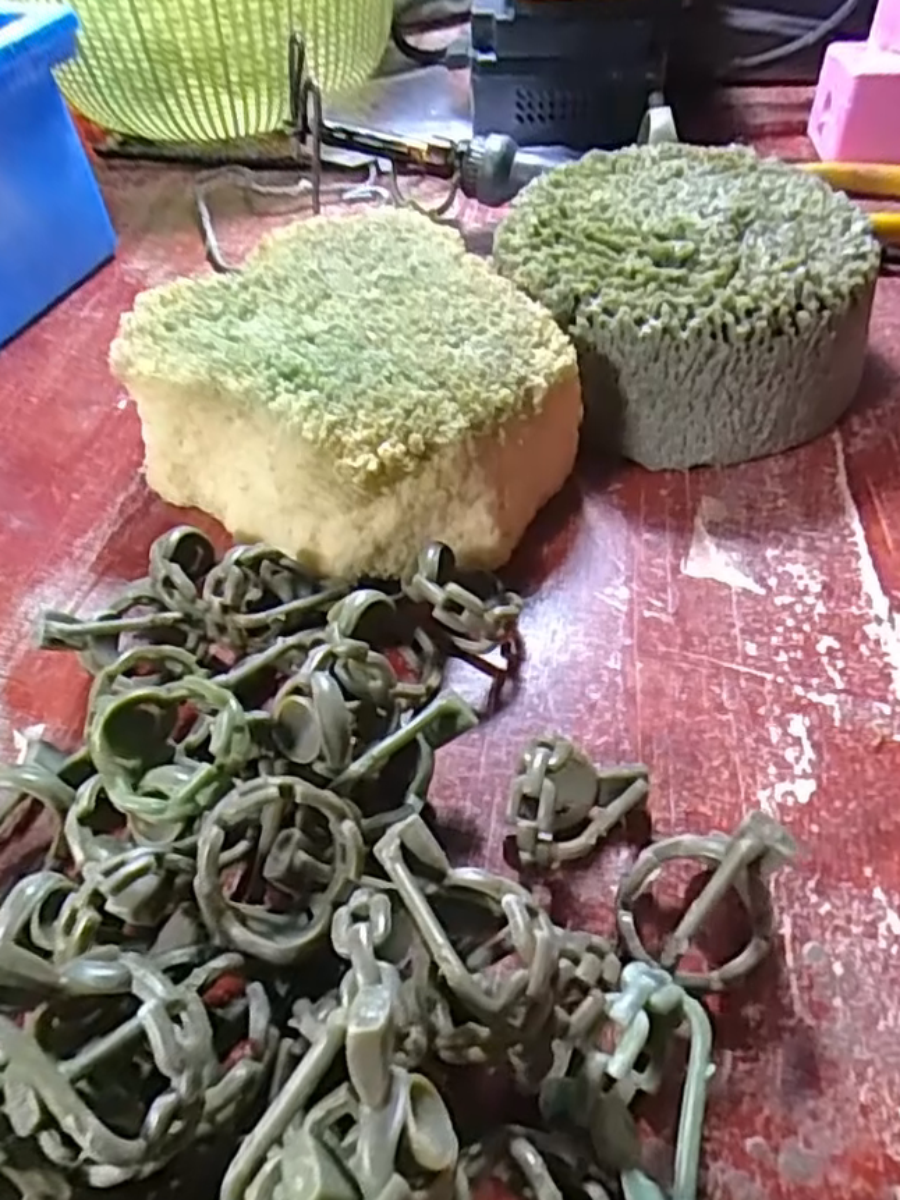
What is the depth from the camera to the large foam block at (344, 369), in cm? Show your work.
Edges: (110, 372), (579, 372)
Actual size across the view ≈ 12.6 cm
Size in the image = 579 − 110 = 469 px
Focal length ≈ 810 px
Depth = focal length × actual size ÷ size in the image = 810 × 12.6 ÷ 469 = 21.8 cm
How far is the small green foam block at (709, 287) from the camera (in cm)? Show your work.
Edges: (492, 256), (879, 256)
Actual size across the view ≈ 11.1 cm
Size in the image = 879 − 492 = 387 px
Depth = focal length × actual size ÷ size in the image = 810 × 11.1 ÷ 387 = 23.2 cm
